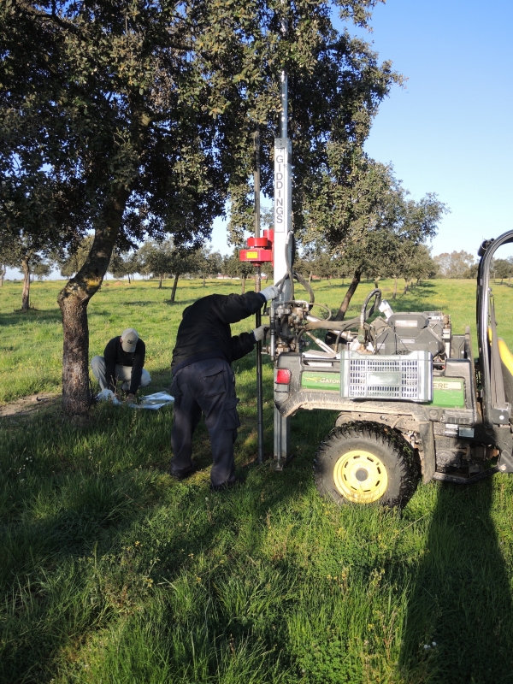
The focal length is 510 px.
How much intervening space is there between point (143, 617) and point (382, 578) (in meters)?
1.43

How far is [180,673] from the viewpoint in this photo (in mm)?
2322

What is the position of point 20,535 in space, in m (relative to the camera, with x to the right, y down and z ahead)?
(-1.62, 1.33, 3.49)

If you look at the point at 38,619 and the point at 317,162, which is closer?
the point at 38,619

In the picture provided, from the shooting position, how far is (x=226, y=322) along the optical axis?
200 inches

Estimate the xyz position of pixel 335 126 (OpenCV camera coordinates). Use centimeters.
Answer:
(104, -283, 668)

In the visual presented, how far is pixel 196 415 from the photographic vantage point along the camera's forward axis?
5.10 metres

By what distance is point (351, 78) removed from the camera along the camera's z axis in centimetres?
675

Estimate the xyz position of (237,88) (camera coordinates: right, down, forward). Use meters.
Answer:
(-0.21, -2.82, 5.68)

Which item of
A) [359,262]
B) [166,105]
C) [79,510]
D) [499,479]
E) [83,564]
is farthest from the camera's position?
[359,262]

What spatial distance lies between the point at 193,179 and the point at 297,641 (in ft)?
17.2

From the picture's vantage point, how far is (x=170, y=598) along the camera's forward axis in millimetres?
2877

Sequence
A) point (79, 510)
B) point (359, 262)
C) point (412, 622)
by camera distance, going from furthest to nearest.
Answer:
point (359, 262)
point (79, 510)
point (412, 622)

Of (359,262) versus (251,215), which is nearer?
(251,215)

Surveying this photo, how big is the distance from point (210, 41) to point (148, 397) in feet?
15.9

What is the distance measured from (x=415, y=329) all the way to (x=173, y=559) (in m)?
2.88

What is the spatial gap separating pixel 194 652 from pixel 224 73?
5.45 meters

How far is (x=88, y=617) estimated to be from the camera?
9.05 feet

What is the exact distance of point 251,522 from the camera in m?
3.84

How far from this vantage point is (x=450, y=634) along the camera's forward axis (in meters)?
2.68

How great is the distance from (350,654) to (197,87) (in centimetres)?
530

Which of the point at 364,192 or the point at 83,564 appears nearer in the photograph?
the point at 83,564

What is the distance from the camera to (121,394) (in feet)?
25.6
